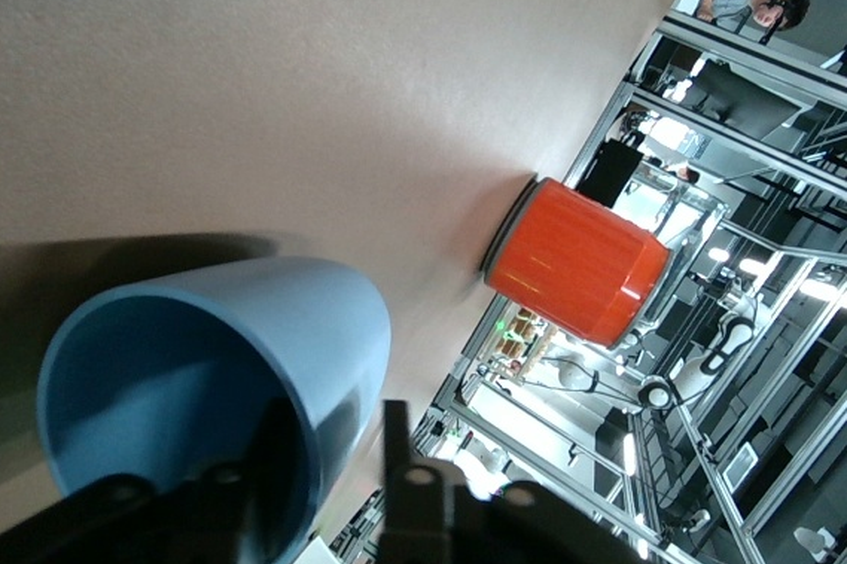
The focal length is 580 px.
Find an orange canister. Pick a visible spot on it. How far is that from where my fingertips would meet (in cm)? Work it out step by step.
Where the fingertips would meet: pixel (339, 455), depth ≈ 16.4 cm
Orange canister: pixel (581, 267), depth ≈ 74.9 cm
Ahead = object depth - fingertip depth = 74.9 - 16.4 = 58.5 cm
Right of the fingertips ≈ 27.8 cm
Down from the fingertips ≈ -2.3 cm
Distance = √(ahead² + right² + down²) = √(58.5² + 27.8² + (-2.3)²) = 64.8 cm
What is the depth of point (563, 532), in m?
0.100
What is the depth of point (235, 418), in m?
0.196
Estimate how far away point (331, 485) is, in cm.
13.5
